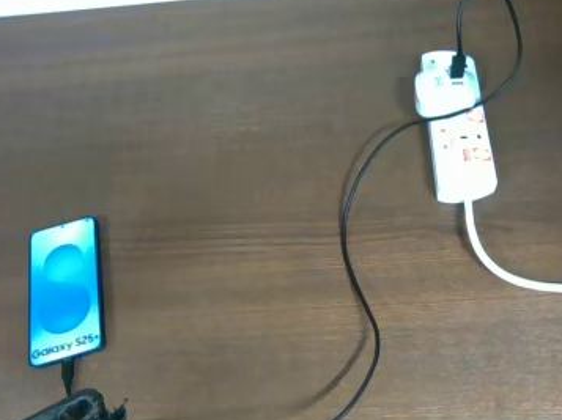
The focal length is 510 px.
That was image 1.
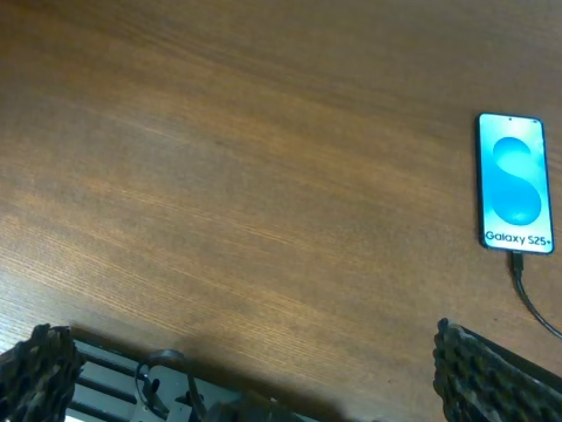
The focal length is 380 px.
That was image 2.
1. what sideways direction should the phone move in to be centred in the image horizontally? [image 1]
Right.
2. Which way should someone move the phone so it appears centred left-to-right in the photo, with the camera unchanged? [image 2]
Left.
